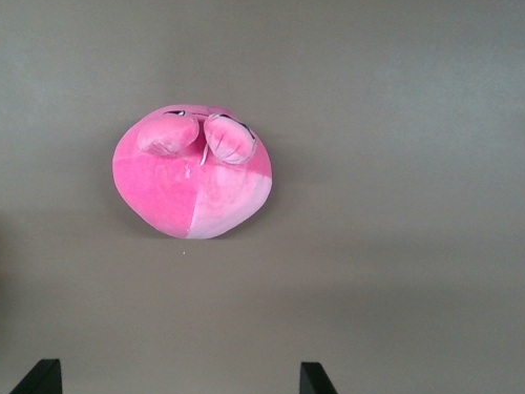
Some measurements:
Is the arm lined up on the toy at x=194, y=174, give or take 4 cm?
No
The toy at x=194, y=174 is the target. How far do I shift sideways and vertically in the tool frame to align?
Shift 0.4 cm left and 8.0 cm up.
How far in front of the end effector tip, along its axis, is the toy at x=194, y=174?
Estimated 25.9 cm.
